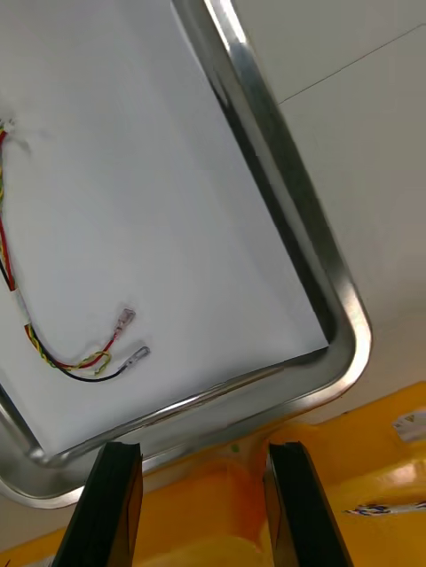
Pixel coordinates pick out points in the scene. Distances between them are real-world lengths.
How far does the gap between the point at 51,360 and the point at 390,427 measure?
0.216 metres

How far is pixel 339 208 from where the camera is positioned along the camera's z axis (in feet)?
0.665

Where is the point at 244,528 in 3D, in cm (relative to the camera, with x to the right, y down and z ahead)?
(2.2, 13.6, 19.2)

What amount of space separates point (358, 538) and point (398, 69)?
320 millimetres

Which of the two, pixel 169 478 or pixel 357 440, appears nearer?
pixel 357 440

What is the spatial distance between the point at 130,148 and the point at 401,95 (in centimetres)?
15.0

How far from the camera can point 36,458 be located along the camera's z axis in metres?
0.243

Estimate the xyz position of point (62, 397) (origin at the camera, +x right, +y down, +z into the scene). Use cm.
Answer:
(-9.8, 7.8, 23.9)

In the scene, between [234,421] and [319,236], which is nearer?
[319,236]

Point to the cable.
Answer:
(82,365)

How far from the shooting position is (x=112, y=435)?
24.2cm

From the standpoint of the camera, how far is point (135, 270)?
0.700 feet

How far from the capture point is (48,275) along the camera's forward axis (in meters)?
0.217

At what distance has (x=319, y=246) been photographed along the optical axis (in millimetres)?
177

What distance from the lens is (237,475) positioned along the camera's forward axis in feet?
0.795

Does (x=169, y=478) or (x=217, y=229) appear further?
(x=169, y=478)

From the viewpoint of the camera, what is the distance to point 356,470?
0.618ft

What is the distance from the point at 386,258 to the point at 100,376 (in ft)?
0.644
